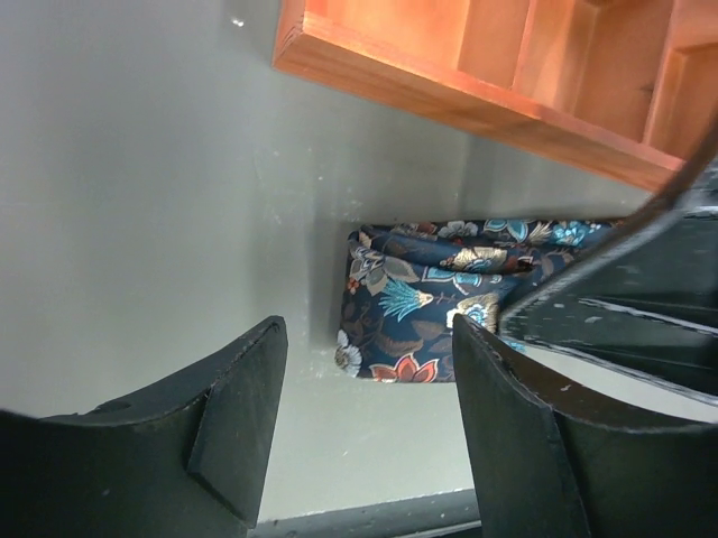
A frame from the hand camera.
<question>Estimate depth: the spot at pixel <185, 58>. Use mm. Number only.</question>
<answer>171</answer>
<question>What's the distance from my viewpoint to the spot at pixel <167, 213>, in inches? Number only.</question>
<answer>7.0</answer>
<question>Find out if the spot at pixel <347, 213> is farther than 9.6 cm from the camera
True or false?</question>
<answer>true</answer>
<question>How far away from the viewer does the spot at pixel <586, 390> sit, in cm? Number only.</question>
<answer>8.5</answer>
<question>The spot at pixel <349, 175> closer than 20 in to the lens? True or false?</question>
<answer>true</answer>
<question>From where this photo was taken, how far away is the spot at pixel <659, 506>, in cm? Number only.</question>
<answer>4.7</answer>
